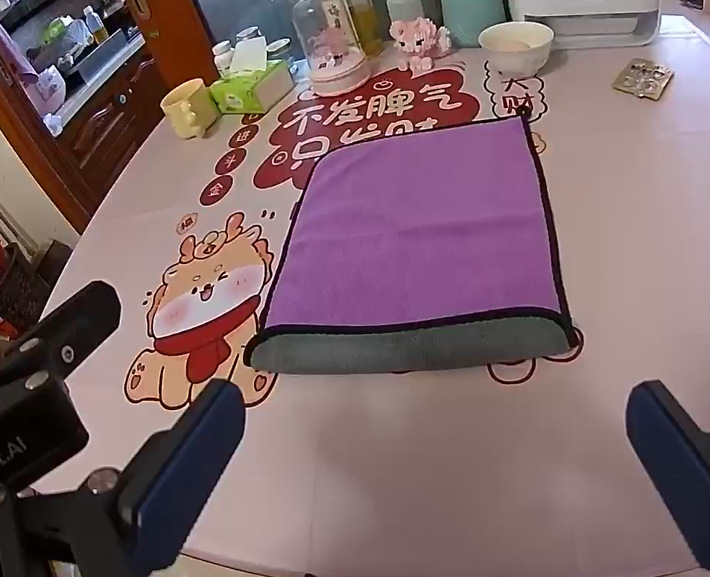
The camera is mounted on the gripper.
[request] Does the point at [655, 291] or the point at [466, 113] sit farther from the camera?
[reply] point at [466, 113]
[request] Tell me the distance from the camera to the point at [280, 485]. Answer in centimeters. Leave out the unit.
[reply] 36.2
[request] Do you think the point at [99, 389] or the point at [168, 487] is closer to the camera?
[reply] point at [168, 487]
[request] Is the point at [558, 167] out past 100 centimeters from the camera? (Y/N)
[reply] N
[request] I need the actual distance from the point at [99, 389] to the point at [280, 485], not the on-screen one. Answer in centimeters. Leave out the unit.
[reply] 29.1
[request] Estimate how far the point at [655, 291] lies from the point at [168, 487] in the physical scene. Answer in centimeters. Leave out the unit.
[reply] 40.4
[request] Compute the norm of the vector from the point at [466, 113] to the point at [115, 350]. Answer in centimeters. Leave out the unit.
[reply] 56.8
